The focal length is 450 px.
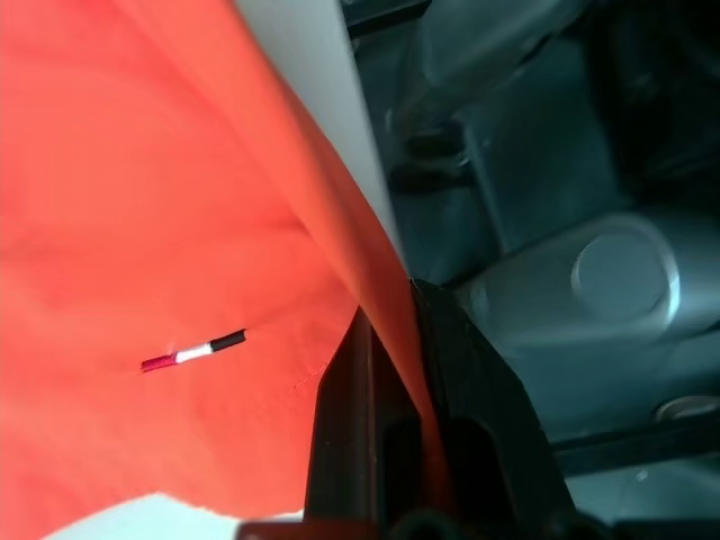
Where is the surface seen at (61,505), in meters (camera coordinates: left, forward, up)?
(0.114, 0.170, -0.091)

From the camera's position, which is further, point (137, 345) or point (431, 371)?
point (137, 345)

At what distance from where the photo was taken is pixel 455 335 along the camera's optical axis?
7.3 centimetres

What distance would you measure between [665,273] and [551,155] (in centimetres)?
56.6

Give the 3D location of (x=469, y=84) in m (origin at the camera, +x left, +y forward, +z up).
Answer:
(-0.119, 0.473, 0.199)

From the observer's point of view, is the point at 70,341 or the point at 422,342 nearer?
the point at 422,342

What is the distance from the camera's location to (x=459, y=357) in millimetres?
68

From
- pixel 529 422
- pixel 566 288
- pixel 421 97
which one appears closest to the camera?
pixel 529 422

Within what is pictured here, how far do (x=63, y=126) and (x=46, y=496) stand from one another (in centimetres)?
13.9

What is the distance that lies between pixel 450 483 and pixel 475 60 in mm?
439

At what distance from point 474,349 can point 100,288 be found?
140 millimetres

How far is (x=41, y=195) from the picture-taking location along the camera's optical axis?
0.156m

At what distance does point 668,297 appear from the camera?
27.3cm

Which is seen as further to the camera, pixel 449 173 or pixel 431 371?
pixel 449 173

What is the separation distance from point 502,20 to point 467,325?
1.246 ft

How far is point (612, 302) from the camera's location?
292 mm

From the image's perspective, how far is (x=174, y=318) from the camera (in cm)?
14.8

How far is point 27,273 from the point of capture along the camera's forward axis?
6.28 inches

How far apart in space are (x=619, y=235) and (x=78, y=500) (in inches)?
12.77

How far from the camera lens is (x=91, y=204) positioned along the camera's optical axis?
155mm

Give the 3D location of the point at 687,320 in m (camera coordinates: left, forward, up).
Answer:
(-0.208, 0.277, -0.031)

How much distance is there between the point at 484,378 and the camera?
0.066 metres

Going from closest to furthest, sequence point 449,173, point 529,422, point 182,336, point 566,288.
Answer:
point 529,422 < point 182,336 < point 566,288 < point 449,173
